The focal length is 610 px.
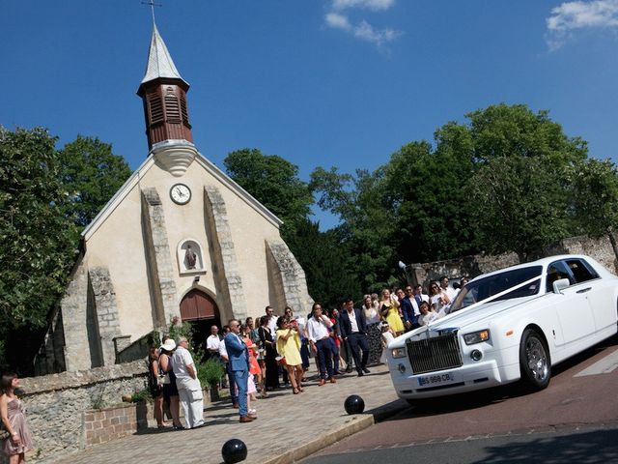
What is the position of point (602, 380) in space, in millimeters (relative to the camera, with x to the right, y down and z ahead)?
(3800, 1922, 7914)

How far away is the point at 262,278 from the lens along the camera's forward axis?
28.9 meters

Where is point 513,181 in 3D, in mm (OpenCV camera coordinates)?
(12486, -3099, 37312)

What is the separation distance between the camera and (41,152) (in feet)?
71.6

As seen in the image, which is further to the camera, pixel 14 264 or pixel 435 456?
pixel 14 264

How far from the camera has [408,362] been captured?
27.9 ft

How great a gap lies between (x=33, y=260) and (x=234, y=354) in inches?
497

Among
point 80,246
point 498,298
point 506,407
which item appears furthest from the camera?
point 80,246

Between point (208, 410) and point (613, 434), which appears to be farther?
point (208, 410)

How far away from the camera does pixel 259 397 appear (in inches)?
556

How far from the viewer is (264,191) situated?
1950 inches

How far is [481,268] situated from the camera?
40062 mm

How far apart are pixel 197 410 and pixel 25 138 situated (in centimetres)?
1479

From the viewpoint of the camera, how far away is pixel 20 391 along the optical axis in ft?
33.1

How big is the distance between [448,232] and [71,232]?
29.7m

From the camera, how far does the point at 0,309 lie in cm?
2023

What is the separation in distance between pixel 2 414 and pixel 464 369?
5.95 m

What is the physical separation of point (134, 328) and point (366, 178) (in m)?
40.6

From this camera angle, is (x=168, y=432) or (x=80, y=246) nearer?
(x=168, y=432)

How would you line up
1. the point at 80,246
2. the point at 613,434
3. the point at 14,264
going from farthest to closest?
1. the point at 80,246
2. the point at 14,264
3. the point at 613,434

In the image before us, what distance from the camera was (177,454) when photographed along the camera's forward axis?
8477 mm

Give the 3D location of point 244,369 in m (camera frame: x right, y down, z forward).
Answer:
(-1.14, 2.45, 10.86)

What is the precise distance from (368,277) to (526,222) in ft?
55.6
